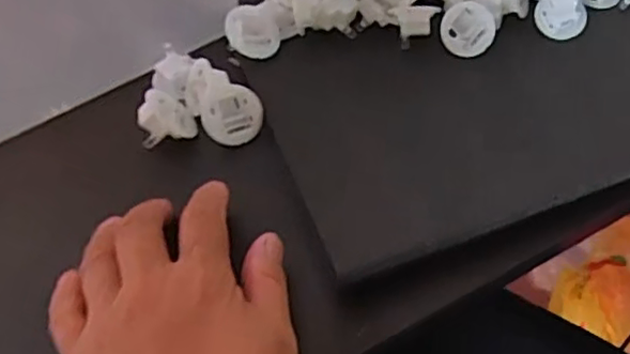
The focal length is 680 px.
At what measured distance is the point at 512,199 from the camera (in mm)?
340

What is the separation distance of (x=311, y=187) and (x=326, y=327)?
0.283 ft

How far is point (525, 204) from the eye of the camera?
0.339m

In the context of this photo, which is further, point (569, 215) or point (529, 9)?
point (529, 9)

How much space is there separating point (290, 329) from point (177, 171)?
0.141m

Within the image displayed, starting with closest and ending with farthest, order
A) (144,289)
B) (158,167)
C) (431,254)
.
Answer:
(144,289)
(431,254)
(158,167)

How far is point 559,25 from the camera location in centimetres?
42.6

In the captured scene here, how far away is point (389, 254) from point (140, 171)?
0.159 metres

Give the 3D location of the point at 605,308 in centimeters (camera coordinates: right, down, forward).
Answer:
(40.3, 18.2, 87.8)

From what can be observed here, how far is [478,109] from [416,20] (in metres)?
0.078

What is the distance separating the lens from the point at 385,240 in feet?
1.101

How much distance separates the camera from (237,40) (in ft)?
1.423

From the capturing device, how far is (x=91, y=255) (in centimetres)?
33.4

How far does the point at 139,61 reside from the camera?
1.523ft

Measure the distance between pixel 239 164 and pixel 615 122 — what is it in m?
0.217

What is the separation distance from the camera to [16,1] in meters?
0.455

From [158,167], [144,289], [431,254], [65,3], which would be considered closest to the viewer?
[144,289]

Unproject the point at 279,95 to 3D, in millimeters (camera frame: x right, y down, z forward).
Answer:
(-18, -48, 426)

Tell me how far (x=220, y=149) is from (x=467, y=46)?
162mm

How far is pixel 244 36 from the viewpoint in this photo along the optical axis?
0.439 metres

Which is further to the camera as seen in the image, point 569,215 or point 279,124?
point 279,124

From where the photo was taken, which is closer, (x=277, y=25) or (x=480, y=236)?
(x=480, y=236)

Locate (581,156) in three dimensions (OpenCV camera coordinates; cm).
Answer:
(14.7, -1.2, 35.6)
